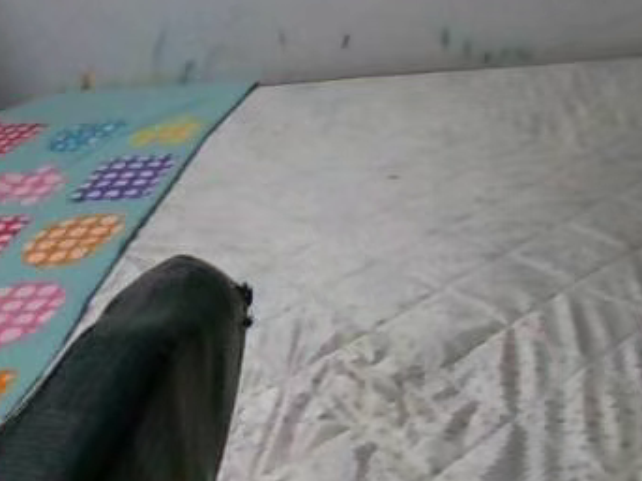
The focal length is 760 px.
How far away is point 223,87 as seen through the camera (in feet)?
4.93

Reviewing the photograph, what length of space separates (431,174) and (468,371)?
421 mm

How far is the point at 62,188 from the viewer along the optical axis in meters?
1.20

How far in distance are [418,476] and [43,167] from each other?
90.9cm

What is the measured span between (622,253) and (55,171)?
0.87 m

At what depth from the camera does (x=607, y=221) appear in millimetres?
859

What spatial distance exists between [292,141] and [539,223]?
1.581 ft

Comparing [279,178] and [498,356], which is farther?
[279,178]

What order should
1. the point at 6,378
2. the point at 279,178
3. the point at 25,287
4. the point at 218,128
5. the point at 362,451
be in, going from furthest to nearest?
1. the point at 218,128
2. the point at 279,178
3. the point at 25,287
4. the point at 6,378
5. the point at 362,451

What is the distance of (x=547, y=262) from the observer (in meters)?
0.80

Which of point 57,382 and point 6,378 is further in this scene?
point 6,378

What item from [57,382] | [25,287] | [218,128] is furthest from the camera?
[218,128]

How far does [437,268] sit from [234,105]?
27.25 inches

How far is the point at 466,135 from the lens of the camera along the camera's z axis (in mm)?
1139

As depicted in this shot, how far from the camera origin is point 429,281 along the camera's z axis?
2.678 feet

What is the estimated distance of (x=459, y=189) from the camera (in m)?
0.99

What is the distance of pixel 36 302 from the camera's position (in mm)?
928

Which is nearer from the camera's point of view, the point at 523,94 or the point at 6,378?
the point at 6,378

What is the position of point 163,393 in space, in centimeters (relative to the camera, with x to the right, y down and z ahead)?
(-1.4, 1.4, 7.3)

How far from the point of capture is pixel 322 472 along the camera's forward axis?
0.61 m

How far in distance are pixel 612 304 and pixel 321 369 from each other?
0.955 ft

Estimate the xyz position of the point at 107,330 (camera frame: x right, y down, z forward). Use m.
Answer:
(-0.020, 0.009, 0.077)

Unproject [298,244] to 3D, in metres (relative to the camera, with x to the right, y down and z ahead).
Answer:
(-0.025, 0.005, 0.938)
